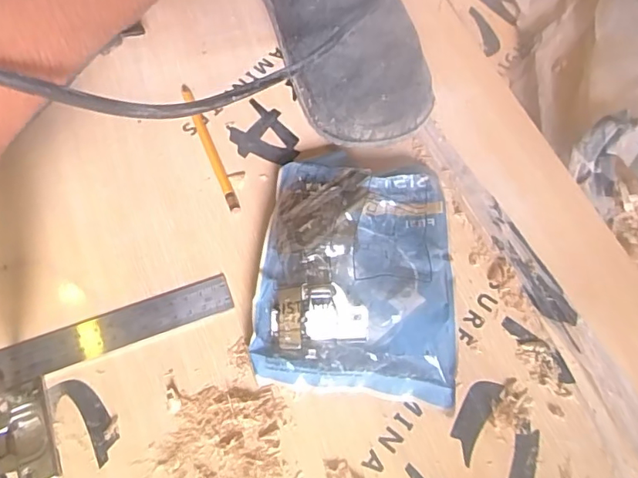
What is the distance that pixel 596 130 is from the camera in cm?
38.2

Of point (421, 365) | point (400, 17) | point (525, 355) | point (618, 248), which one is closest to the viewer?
point (421, 365)

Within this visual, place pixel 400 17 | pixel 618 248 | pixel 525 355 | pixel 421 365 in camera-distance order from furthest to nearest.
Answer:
pixel 400 17
pixel 618 248
pixel 525 355
pixel 421 365

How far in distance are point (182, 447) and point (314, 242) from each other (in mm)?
146

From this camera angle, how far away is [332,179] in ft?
1.194

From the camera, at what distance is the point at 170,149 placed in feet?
1.335

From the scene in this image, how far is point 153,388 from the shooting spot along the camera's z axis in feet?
1.074

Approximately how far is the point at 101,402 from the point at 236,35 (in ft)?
1.055

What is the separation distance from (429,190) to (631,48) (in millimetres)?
235

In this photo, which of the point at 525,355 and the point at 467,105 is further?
the point at 467,105

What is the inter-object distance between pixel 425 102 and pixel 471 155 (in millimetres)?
55

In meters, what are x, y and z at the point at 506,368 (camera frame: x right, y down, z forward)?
(0.121, 0.083, 0.338)

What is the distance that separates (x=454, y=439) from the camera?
31.8cm

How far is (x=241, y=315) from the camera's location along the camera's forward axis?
350 mm

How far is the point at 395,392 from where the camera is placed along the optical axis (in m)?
0.319

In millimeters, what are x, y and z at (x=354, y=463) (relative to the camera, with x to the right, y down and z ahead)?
(21, 134, 311)

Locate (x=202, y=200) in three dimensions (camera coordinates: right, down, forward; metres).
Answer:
(-0.086, -0.029, 0.388)

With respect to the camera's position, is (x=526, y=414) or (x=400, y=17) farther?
(x=400, y=17)

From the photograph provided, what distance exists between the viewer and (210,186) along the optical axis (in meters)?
0.395

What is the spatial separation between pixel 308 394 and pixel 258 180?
163mm

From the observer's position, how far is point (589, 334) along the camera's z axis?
346 millimetres

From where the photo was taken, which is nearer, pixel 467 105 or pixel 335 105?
pixel 335 105

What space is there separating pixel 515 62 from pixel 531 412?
31.5cm
